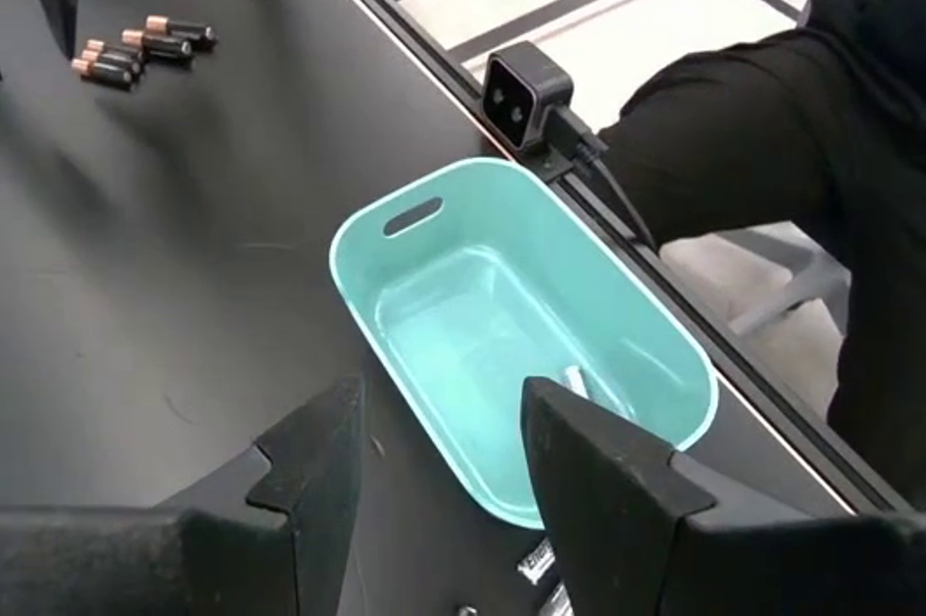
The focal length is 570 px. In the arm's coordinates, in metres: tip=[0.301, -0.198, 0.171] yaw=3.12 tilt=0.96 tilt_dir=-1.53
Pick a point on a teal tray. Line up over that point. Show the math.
Teal tray: at (519, 336)
Going straight down, the gripper lands at: (449, 569)
Gap right in the picture ≈ 0.041 m
Gap up in the picture ≈ 0.107 m
Picture right, in the arm's axes = (cos(yaw), sin(yaw)) = (cos(3.12), sin(3.12)) = (-1.000, 0.022)
Picture up, in the arm's axes = (-sin(yaw), cos(yaw)) = (-0.022, -1.000)
Move = gap right × picture right + gap up × picture up = 0.041 × (-1.000, 0.022) + 0.107 × (-0.022, -1.000) = (-0.043, -0.106) m
Goal = tip + move = (0.301, -0.198) + (-0.043, -0.106) = (0.258, -0.304) m
Distance to move = √((-0.043)² + (-0.106)²) = 0.114 m
Lined up already (within 0.02 m)? 0.114 ≥ 0.02, so no
